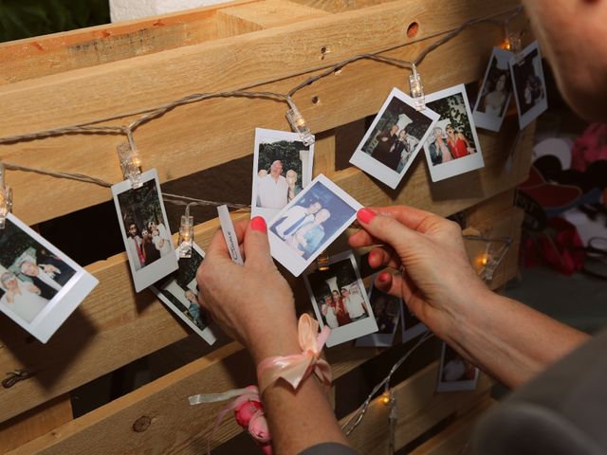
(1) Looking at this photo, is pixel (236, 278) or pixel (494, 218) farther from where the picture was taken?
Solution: pixel (494, 218)
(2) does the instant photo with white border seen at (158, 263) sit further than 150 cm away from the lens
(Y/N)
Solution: N
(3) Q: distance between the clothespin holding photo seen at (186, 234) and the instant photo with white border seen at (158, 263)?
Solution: 3.6 cm
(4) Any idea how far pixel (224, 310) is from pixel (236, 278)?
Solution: 2.6 cm
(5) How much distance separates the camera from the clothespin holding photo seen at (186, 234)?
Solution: 84.7 cm
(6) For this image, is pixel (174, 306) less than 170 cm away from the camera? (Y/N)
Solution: Y
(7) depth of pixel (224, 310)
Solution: 82.7 cm
